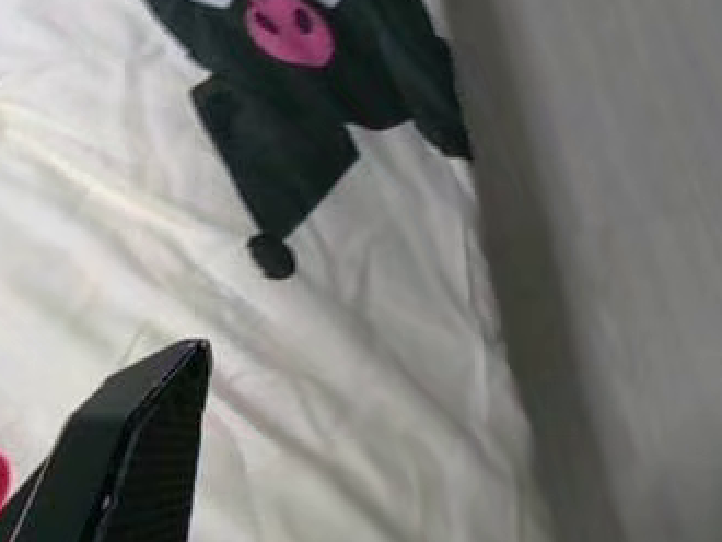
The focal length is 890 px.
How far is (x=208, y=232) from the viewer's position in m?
0.298

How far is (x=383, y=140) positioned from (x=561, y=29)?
711mm

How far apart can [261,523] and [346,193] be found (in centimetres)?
12.9

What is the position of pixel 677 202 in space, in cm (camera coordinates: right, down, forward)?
(31.1, -6.8, 85.3)

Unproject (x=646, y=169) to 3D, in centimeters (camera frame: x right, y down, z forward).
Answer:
(28.8, -10.3, 87.8)

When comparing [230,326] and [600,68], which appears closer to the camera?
[230,326]

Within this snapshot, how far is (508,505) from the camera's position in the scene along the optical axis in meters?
0.306

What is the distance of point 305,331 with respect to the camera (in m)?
0.295

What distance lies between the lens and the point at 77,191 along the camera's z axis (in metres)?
0.296

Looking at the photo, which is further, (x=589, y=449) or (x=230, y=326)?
(x=589, y=449)

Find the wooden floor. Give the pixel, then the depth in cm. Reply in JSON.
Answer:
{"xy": [690, 178], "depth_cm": 86.5}

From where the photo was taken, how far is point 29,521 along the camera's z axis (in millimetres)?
78

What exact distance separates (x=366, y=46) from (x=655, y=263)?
21.03 inches

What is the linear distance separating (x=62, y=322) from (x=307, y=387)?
3.03 inches

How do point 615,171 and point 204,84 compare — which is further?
point 615,171

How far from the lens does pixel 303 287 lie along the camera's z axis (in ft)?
0.992

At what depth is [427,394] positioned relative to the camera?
12.11 inches

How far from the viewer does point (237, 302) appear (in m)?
0.289
